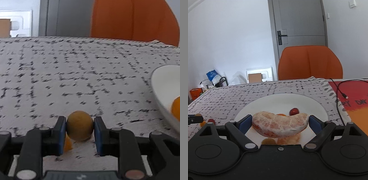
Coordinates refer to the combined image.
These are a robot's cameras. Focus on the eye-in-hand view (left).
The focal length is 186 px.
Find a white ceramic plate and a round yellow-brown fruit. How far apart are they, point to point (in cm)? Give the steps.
White ceramic plate: pixel (165, 80), depth: about 29.4 cm
Round yellow-brown fruit: pixel (79, 129), depth: about 13.3 cm
Gap across the image: about 14.8 cm
Depth gap = 29.4 - 13.3 = 16.1 cm
Straight-line distance = sqrt(gap across the image^2 + depth gap^2) = sqrt(14.8^2 + 16.1^2) = 21.9 cm
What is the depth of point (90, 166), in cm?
17.3
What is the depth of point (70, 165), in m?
0.17
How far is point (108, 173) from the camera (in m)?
0.06
